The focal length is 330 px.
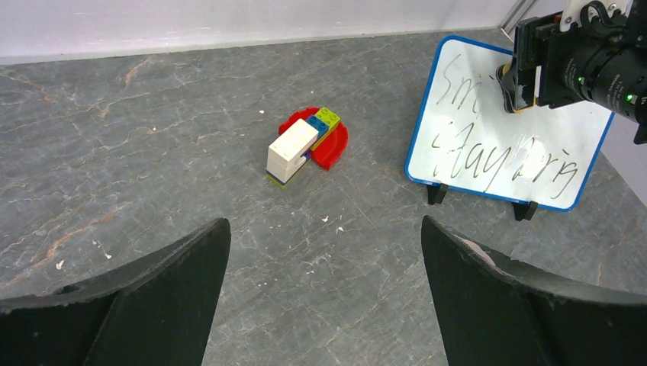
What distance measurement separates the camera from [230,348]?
364mm

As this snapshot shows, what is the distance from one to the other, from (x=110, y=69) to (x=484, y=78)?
55.8cm

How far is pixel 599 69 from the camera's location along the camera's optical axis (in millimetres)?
294

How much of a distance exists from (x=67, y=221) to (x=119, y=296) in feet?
1.37

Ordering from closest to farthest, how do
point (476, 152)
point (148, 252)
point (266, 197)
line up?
point (148, 252) → point (266, 197) → point (476, 152)

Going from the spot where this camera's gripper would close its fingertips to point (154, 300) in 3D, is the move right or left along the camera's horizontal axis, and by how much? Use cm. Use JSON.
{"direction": "left", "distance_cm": 4.3}

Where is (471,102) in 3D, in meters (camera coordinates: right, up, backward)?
(0.203, 0.117, -0.469)

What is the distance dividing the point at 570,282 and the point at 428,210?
440 millimetres

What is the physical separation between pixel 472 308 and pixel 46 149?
53.1cm

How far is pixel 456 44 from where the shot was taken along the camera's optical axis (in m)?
0.45

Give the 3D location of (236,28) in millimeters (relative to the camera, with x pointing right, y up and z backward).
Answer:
(-162, 273, -576)

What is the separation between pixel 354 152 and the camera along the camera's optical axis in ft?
1.73

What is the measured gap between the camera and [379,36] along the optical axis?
0.68 metres

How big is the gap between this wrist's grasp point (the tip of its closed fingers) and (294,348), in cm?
28.8

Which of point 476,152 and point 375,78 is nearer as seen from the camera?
point 476,152

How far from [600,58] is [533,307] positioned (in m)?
0.34

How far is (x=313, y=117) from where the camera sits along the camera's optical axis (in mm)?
464

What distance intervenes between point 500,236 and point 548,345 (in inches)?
19.81

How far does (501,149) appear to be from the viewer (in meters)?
0.49

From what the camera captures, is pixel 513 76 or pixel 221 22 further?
pixel 221 22

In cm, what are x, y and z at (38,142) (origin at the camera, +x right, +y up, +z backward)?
(-38.0, 5.4, -42.7)

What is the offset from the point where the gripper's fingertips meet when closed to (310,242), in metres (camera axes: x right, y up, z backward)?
(-0.022, -0.060, -0.292)

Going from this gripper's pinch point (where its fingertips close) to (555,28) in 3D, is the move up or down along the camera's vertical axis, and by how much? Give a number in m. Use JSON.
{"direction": "up", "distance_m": 0.174}

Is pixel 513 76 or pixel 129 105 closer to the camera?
pixel 513 76

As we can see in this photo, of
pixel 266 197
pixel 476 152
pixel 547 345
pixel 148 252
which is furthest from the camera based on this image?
pixel 476 152

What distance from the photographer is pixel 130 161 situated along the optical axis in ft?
1.45

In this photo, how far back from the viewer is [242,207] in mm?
444
